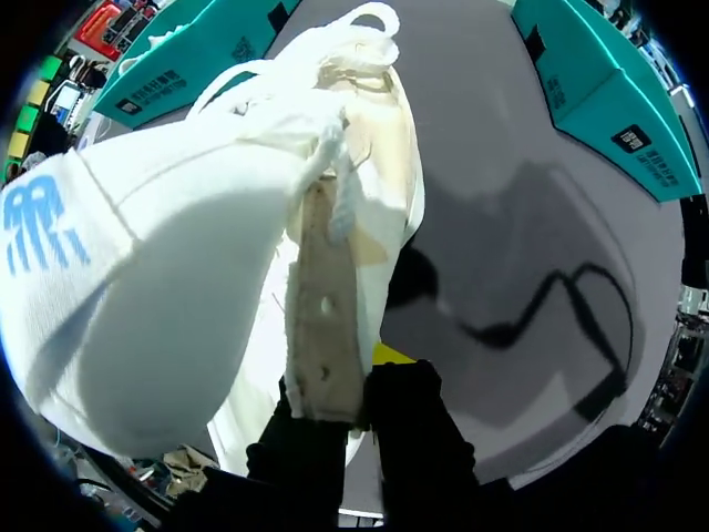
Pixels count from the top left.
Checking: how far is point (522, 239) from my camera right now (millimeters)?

190 mm

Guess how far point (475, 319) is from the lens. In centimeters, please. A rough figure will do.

20 cm

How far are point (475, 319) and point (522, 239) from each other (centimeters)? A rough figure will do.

9 cm

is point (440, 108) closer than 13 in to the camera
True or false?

True

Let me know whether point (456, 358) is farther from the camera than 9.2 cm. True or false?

True

